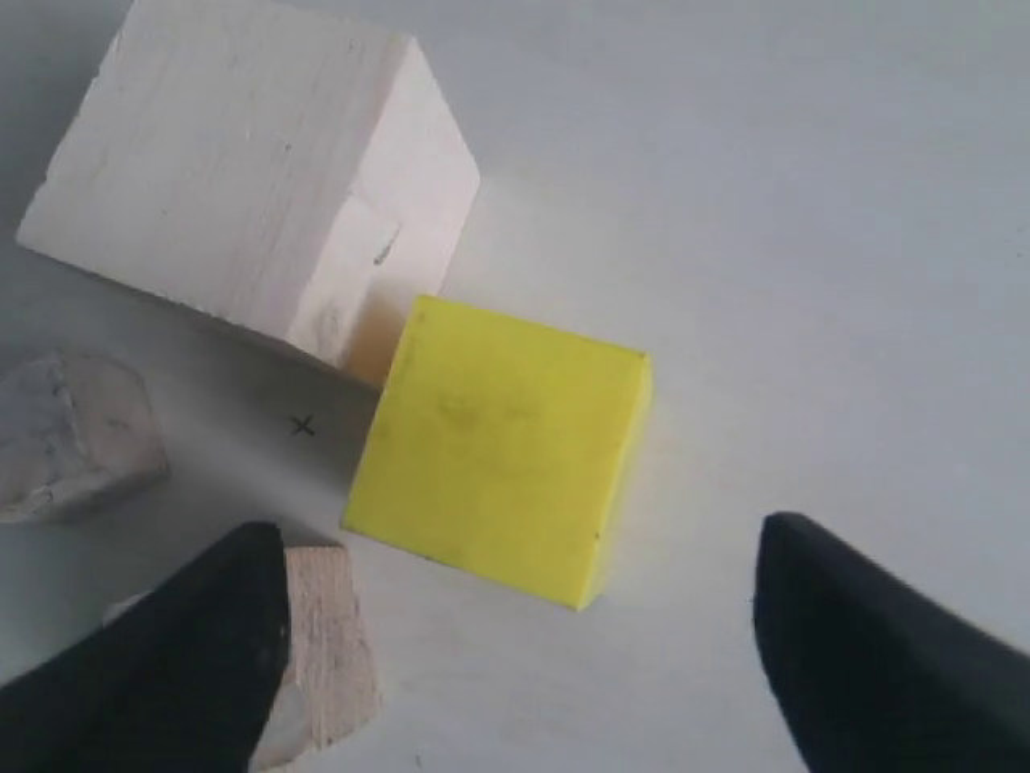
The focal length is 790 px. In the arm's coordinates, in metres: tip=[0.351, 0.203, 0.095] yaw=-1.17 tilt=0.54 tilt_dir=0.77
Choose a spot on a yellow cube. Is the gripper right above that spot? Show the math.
Yellow cube: at (506, 425)
Going straight down, the gripper lands at: (567, 547)
Gap right in the picture ≈ -0.015 m
Gap up in the picture ≈ 0.026 m
Picture right, in the arm's axes = (cos(yaw), sin(yaw)) = (cos(-1.17), sin(-1.17)) = (0.390, -0.921)
Picture up, in the arm's axes = (-sin(yaw), cos(yaw)) = (0.921, 0.390)
Move = gap right × picture right + gap up × picture up = -0.015 × (0.390, -0.921) + 0.026 × (0.921, 0.390) = (0.018, 0.024) m
Goal = tip + move = (0.351, 0.203) + (0.018, 0.024) = (0.369, 0.227) m
Length of the move = √(0.018² + 0.024²) = 0.030 m
Lined up (within 0.02 m)? 0.030 ≥ 0.02, so no
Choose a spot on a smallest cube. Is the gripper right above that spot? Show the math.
Smallest cube: at (81, 442)
Going straight down, the gripper lands at: (567, 547)
Gap right in the picture ≈ -0.143 m
Gap up in the picture ≈ 0.022 m
Picture right, in the arm's axes = (cos(yaw), sin(yaw)) = (cos(-1.17), sin(-1.17)) = (0.390, -0.921)
Picture up, in the arm's axes = (-sin(yaw), cos(yaw)) = (0.921, 0.390)
Move = gap right × picture right + gap up × picture up = -0.143 × (0.390, -0.921) + 0.022 × (0.921, 0.390) = (-0.036, 0.140) m
Goal = tip + move = (0.351, 0.203) + (-0.036, 0.140) = (0.315, 0.343) m
Length of the move = √((-0.036)² + 0.140²) = 0.145 m
Lined up (within 0.02 m)? 0.145 ≥ 0.02, so no
